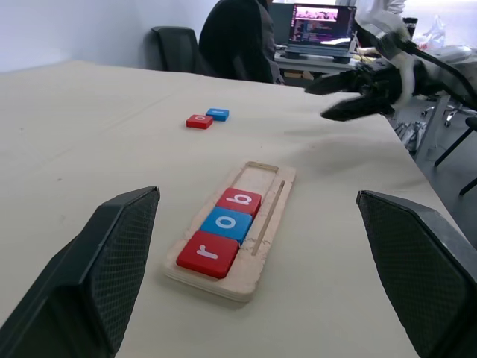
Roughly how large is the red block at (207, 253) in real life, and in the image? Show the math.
Real size ≈ 3.1 cm
Edge pixels: (186, 246), (232, 261)
Size in pixels = sqrt((232 - 186)^2 + (261 - 246)^2) = 48 px
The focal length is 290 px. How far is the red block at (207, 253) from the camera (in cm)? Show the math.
Depth = focal length * real size / size in pixels = 290 * 3.1 / 48 = 18.7 cm
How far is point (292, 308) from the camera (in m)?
0.169
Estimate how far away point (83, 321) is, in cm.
5.9
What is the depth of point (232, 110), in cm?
51.2
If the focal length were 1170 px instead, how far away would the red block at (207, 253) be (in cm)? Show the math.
Depth = focal length * real size / size in pixels = 1170 * 3.1 / 48 = 75.6 cm
